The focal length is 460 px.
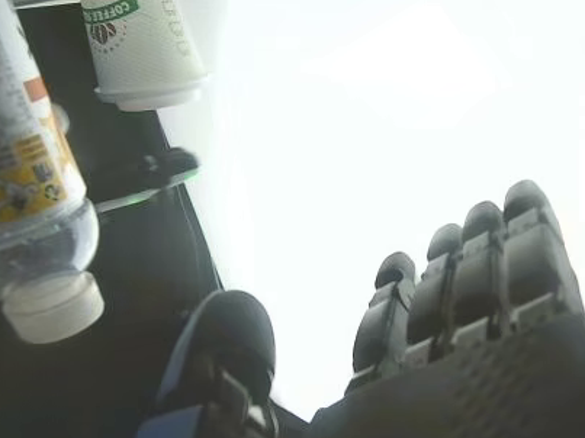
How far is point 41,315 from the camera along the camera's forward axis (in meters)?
0.229

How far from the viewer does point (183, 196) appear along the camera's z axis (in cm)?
55.9

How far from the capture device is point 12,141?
197 mm

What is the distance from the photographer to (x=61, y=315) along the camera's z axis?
0.233m

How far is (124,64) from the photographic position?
0.350 metres
